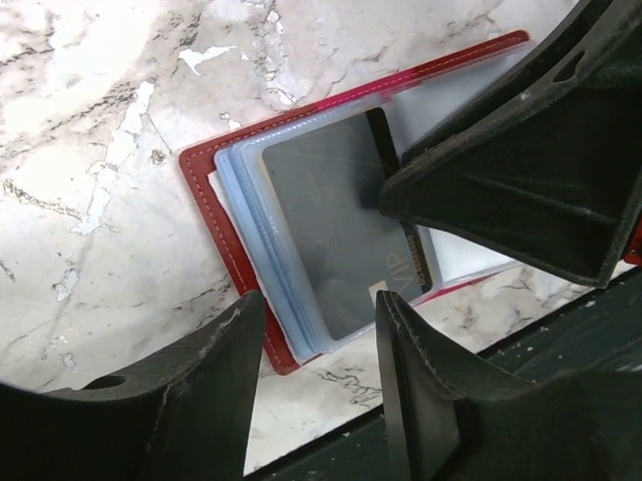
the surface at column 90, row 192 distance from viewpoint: 16.2 cm.
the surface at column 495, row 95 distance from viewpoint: 14.9 cm.
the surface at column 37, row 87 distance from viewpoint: 15.1 cm.
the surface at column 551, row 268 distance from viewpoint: 13.5 cm.
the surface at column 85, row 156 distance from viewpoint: 15.9 cm.
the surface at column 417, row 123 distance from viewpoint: 18.4 cm.
